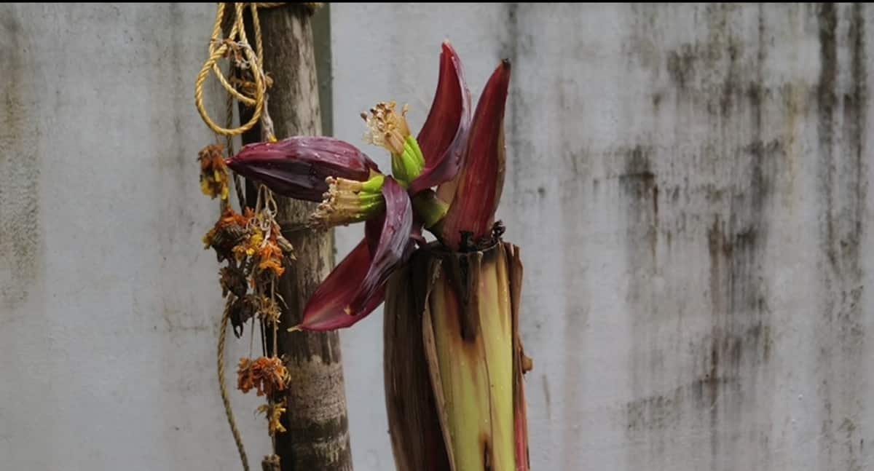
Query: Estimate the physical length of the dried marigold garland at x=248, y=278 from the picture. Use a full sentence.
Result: At full length, the dried marigold garland at x=248, y=278 measures close to 0.34 m.
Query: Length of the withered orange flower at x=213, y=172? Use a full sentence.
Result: End to end, the withered orange flower at x=213, y=172 spans about 0.06 m.
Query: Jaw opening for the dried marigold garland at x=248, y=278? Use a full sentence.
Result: The width of the dried marigold garland at x=248, y=278 is 0.09 m.
